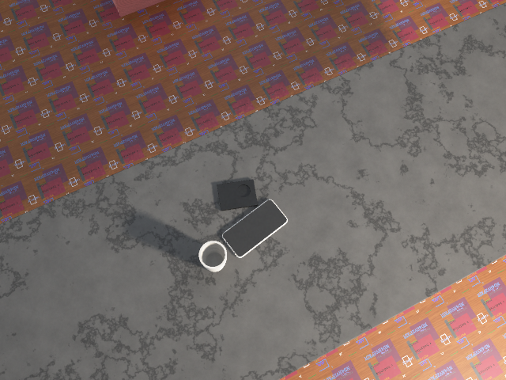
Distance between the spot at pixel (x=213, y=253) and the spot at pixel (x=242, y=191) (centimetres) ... 16.6 cm
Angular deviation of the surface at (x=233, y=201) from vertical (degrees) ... 90°
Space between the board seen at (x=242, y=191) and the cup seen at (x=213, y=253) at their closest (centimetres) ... 9.6 cm
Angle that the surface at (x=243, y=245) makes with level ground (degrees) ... 0°
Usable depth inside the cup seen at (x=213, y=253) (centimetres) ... 8.4 cm
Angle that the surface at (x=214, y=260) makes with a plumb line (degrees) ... 90°
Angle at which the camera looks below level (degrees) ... 72°
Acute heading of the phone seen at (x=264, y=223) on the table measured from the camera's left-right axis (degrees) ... 38°
